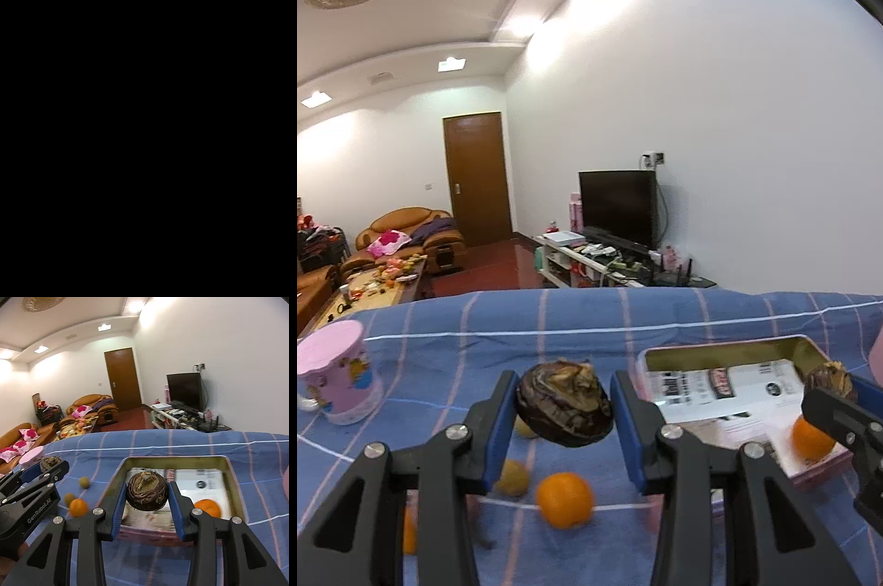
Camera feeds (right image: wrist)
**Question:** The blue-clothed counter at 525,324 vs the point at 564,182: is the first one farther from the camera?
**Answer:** no

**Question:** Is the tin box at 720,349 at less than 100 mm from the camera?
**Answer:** no

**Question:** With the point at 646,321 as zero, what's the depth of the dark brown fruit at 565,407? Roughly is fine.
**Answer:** -197 mm

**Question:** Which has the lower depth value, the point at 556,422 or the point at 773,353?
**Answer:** the point at 556,422

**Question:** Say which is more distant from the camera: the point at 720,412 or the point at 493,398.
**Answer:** the point at 720,412

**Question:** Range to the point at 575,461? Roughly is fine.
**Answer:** 189 mm

